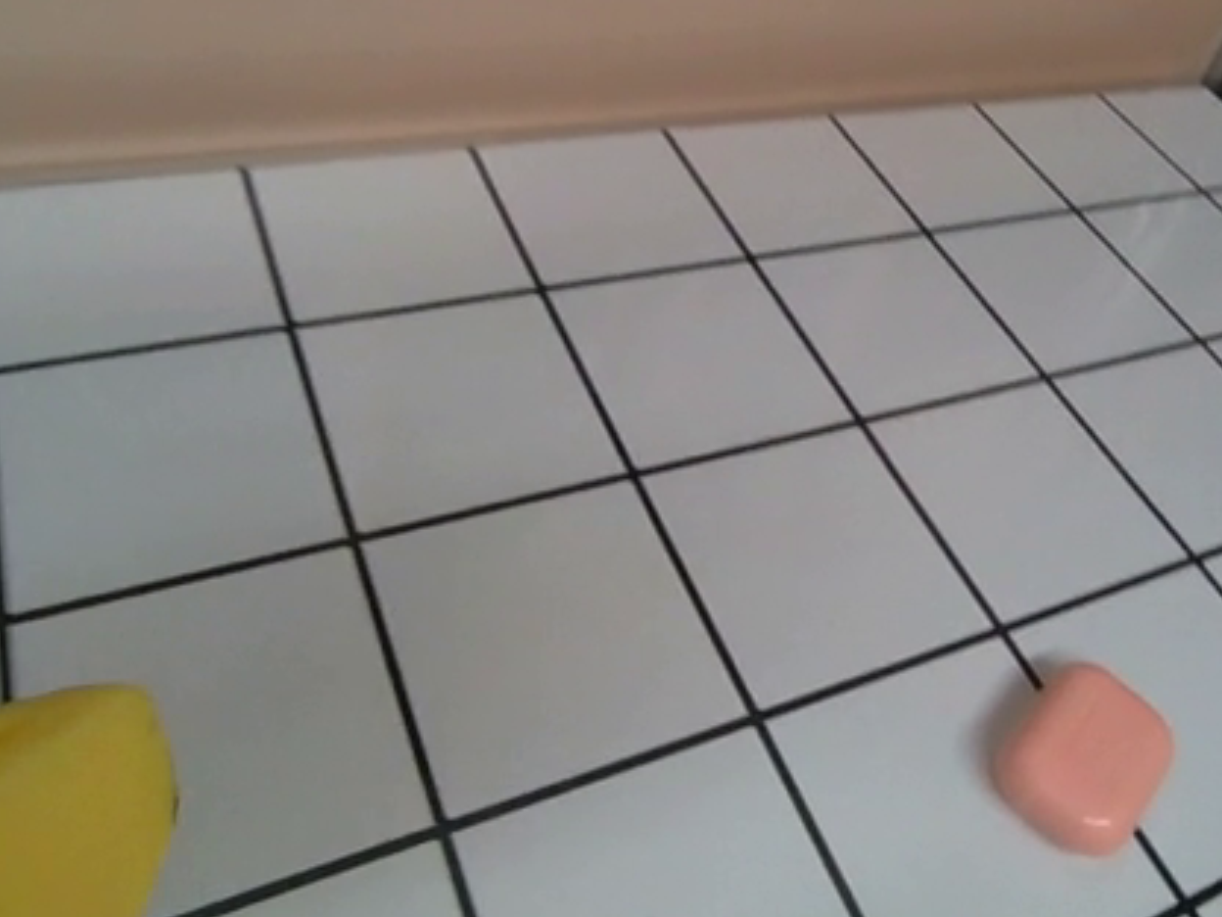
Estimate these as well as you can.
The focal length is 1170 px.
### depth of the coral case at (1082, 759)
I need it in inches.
14.0 in.

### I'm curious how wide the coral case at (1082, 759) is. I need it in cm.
4.3 cm.

